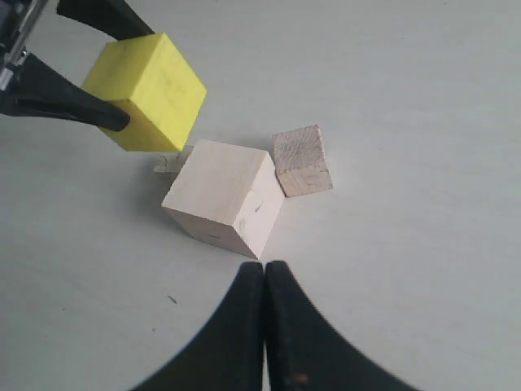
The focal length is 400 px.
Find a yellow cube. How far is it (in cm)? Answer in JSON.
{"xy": [142, 75], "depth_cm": 24.9}
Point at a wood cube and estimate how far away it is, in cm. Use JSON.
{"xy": [225, 197], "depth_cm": 35.8}
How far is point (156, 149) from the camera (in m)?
0.29
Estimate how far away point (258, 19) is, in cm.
62.6
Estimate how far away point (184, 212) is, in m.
0.36
